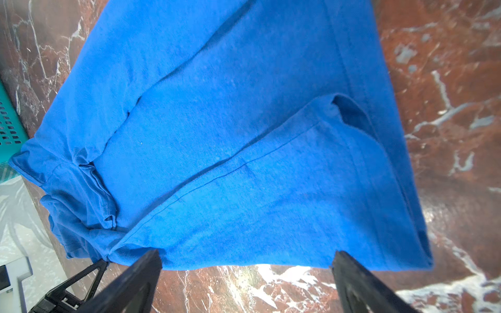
**i'm wondering: would 20 cm forward leave the fingertips short of the blue cloth at (216, 146)?**
no

**Looking at this image, is the marble at (441, 37) placed to the right or the left of the blue cloth at (216, 146)?**
right

**Assuming the marble at (441, 37) stays put, should the blue cloth at (216, 146) be carried down or up in the picture to reach it?**
up

**If a person carried the marble at (441, 37) to the blue cloth at (216, 146), would they be moving it farther from the camera or closer to the camera?**
farther

